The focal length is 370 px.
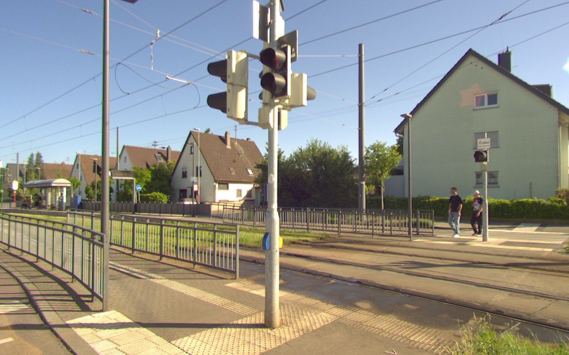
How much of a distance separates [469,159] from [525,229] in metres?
10.2

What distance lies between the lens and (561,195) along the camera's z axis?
21.5m

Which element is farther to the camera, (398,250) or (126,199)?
(126,199)

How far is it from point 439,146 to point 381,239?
59.2ft

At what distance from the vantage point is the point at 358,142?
23148 mm

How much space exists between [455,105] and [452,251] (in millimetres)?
20832

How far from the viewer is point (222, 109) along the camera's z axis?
4.53 meters

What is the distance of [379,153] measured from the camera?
21.8 meters

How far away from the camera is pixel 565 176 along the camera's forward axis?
87.9 ft

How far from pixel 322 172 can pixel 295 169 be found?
4.76 meters

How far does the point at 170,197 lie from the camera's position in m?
55.8

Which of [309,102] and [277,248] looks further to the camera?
[277,248]

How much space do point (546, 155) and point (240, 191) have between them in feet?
110

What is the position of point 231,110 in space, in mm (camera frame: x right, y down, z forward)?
(-591, -717, 4128)

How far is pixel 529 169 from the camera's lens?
80.8 feet

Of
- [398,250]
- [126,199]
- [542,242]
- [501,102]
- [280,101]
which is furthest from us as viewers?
[126,199]

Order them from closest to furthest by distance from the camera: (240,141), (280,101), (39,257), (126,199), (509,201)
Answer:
(280,101) < (39,257) < (509,201) < (126,199) < (240,141)

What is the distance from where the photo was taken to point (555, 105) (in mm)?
23836

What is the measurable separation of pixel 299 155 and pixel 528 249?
2193 cm

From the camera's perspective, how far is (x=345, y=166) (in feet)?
91.9

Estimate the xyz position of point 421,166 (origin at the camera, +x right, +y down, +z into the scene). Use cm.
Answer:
(1072, -78, 2887)

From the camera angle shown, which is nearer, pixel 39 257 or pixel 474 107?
pixel 39 257

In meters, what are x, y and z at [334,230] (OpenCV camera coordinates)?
(2.34, 2.36, 17.06)
